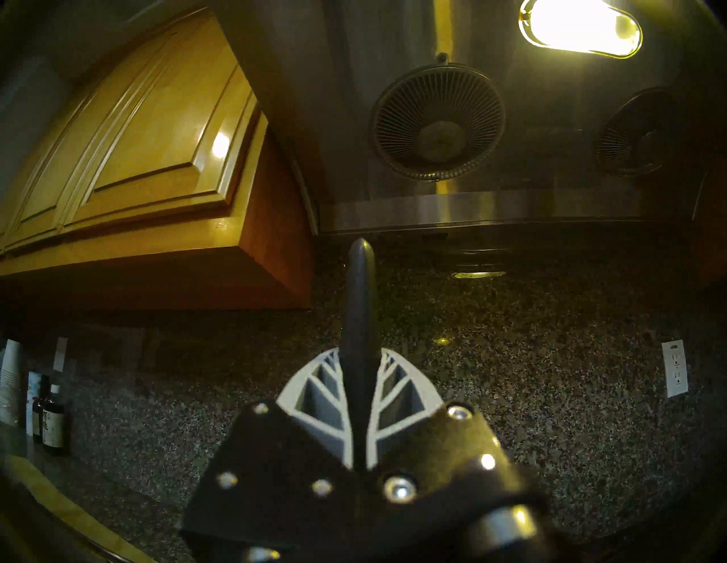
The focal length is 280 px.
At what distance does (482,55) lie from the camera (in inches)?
11.78

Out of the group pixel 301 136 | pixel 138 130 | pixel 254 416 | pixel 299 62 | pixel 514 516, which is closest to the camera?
pixel 514 516

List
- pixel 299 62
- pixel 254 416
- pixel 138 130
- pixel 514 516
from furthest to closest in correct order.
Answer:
pixel 138 130 > pixel 299 62 > pixel 254 416 > pixel 514 516

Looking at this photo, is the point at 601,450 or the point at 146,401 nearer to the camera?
the point at 601,450

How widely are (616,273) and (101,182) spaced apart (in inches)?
40.52

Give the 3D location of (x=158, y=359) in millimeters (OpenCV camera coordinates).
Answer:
(-482, 194, 607)

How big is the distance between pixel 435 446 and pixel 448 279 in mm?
518

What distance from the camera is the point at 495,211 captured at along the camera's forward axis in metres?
0.525

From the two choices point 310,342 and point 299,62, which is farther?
point 310,342

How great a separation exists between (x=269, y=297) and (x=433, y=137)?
39.7cm

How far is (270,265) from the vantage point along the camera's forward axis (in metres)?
0.417

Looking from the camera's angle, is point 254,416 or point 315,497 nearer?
point 315,497

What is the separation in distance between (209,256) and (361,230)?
31.2 centimetres

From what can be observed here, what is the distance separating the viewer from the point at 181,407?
553 millimetres

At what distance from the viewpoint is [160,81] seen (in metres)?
0.548

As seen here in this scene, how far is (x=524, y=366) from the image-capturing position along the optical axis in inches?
18.45

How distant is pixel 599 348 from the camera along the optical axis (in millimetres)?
450

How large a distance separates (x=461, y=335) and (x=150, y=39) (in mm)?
1480

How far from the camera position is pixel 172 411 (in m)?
0.553

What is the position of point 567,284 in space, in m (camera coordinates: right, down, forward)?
(0.413, 0.010, 0.504)

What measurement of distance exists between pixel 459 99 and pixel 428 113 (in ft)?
0.151

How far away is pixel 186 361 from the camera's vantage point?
0.593 m

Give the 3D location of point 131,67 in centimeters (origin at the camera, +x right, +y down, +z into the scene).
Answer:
(-74.9, -70.0, 69.1)
